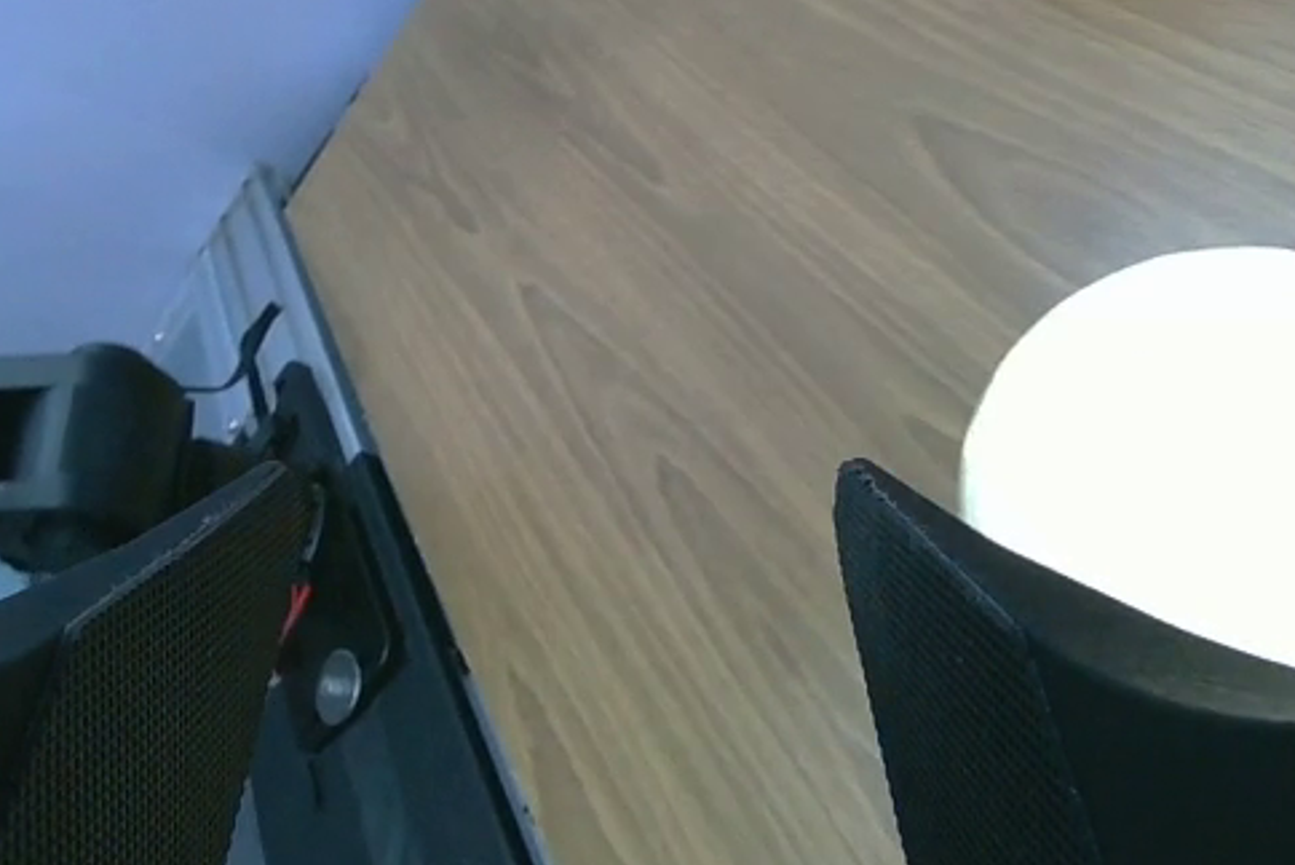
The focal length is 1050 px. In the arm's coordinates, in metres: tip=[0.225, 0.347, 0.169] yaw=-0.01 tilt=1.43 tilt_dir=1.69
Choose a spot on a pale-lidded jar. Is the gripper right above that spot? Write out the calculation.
Pale-lidded jar: at (1240, 435)
Spot straight below the gripper: (1030, 657)
Error right in the image ~ 0.069 m
Error up in the image ~ 0.013 m
Image right, in the arm's axes = (cos(yaw), sin(yaw)) = (cos(-0.01), sin(-0.01)) = (1.000, -0.010)
Image up, in the arm's axes = (-sin(yaw), cos(yaw)) = (0.010, 1.000)
Move = error right * image right + error up * image up = 0.069 * (1.000, -0.010) + 0.013 * (0.010, 1.000) = (0.069, 0.012) m
Goal = tip + move = (0.225, 0.347) + (0.069, 0.012) = (0.294, 0.359) m
Length of the move = sqrt(0.069**2 + 0.012**2) = 0.070 m
Lined up (within 0.02 m)? 0.070 >= 0.02, so no
